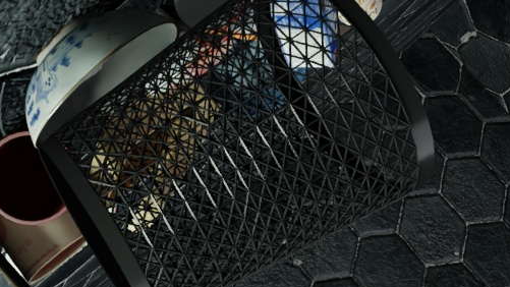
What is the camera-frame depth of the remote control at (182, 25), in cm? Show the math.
Opposite edges: (162, 4), (208, 36)
Real size parallel to the image plane ≈ 5.5 cm
Size in the image = √((208 − 162)² + (36 − 4)²) = 56 px
Focal length ≈ 930 px
Distance from the camera = focal length × real size / size in the image = 930 × 5.5 / 56 = 91.3 cm
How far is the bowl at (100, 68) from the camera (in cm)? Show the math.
Opposite edges: (27, 126), (172, 20)
Real size parallel to the image plane ≈ 14.5 cm
Size in the image = √((172 − 27)² + (126 − 20)²) = 180 px
Distance from the camera = focal length × real size / size in the image = 930 × 14.5 / 180 = 74.9 cm
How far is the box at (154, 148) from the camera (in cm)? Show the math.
Opposite edges: (193, 81), (113, 214)
Real size parallel to the image plane ≈ 20.2 cm
Size in the image = √((193 − 113)² + (214 − 81)²) = 155 px
Distance from the camera = focal length × real size / size in the image = 930 × 20.2 / 155 = 121.2 cm
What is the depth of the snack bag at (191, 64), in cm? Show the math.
Opposite edges: (151, 94), (229, 27)
Real size parallel to the image plane ≈ 11.4 cm
Size in the image = √((229 − 151)² + (94 − 27)²) = 103 px
Distance from the camera = focal length × real size / size in the image = 930 × 11.4 / 103 = 102.9 cm
